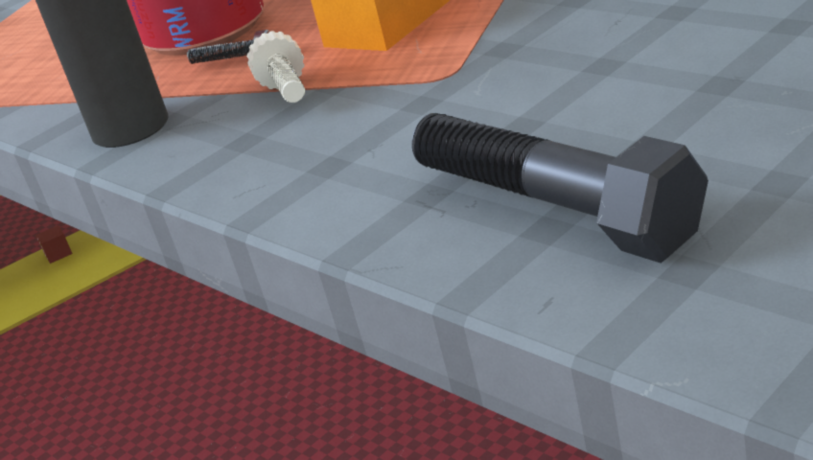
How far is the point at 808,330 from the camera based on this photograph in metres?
0.249

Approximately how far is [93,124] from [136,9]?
3.00 inches

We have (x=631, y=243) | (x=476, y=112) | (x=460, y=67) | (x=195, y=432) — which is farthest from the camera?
(x=195, y=432)

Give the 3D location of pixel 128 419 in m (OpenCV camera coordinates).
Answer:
(-0.412, 0.281, 1.743)

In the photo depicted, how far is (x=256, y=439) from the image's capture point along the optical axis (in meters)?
1.639

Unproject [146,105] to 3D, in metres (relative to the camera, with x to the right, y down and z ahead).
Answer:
(-0.090, -0.043, 0.406)

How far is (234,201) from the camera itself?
14.01 inches

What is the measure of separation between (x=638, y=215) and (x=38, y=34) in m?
0.355

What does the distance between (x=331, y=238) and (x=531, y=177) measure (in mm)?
61

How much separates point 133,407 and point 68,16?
4.769 feet

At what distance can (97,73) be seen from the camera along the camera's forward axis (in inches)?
15.50

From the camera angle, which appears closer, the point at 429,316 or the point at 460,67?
the point at 429,316

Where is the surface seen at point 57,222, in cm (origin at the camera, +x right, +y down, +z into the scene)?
(-69.8, -1.4, 234.5)

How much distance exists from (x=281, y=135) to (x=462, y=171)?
9.1 centimetres

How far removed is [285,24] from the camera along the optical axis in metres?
0.474

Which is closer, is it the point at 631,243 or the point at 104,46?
the point at 631,243

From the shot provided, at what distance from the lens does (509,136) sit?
0.310 meters

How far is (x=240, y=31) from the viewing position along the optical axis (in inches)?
18.45

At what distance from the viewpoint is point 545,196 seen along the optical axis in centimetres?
29.9

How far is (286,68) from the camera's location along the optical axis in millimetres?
400

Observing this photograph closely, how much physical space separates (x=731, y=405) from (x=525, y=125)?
0.464 feet

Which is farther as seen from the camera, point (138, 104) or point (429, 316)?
point (138, 104)

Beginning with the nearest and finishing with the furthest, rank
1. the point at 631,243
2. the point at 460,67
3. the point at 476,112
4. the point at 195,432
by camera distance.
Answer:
the point at 631,243, the point at 476,112, the point at 460,67, the point at 195,432
